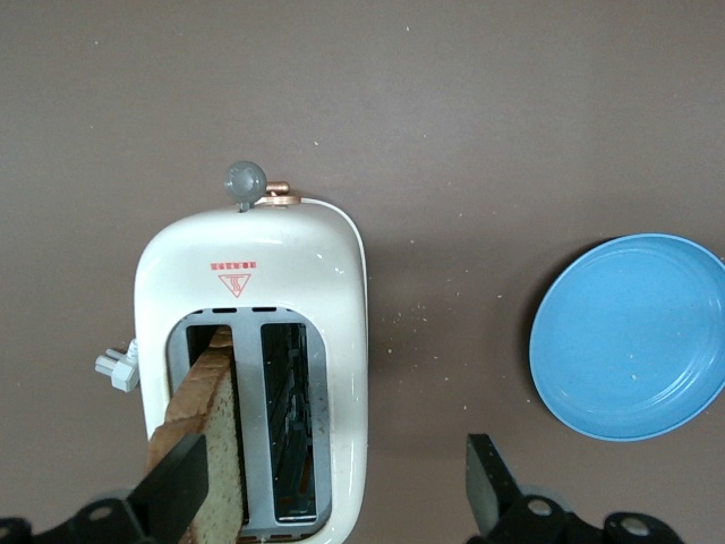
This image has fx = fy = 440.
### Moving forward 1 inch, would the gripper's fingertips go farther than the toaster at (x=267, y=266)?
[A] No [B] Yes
[A]

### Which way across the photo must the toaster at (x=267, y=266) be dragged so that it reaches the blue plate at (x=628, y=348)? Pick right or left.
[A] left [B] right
[B]

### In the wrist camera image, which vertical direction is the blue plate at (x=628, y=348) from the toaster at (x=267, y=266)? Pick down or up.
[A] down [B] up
[A]

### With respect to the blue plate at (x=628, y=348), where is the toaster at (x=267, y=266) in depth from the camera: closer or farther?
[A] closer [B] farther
[A]

